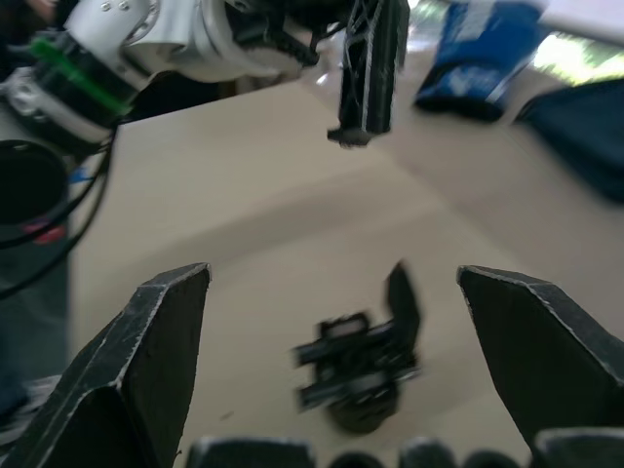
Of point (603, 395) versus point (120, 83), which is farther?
point (120, 83)

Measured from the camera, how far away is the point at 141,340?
0.206 ft

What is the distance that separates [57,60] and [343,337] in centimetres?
24.9

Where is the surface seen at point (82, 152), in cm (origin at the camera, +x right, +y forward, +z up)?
(-16.5, 26.7, 5.8)

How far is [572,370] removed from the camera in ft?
0.208

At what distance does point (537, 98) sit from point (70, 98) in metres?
0.586

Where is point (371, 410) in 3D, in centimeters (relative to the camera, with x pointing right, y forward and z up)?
(3.6, 23.7, -11.1)

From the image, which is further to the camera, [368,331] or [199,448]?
[368,331]

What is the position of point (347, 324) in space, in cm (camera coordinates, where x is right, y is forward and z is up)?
(2.2, 25.3, -6.0)

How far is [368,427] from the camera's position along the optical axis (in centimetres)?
25.0

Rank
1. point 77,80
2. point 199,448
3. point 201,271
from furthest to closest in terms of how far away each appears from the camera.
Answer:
point 77,80, point 201,271, point 199,448

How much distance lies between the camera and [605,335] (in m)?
0.063

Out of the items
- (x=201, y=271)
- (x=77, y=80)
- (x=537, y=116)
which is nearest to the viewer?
(x=201, y=271)

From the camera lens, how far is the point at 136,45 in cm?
22.6

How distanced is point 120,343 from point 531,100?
639 millimetres

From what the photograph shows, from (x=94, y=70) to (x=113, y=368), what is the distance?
0.783 feet

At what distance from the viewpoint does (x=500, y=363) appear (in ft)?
0.276

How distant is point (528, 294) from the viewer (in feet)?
0.244

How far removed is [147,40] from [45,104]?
81mm

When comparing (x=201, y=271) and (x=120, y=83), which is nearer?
(x=201, y=271)

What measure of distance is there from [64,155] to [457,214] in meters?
0.369

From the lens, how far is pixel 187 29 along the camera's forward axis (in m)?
0.219

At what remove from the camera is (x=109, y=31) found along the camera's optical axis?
0.224m
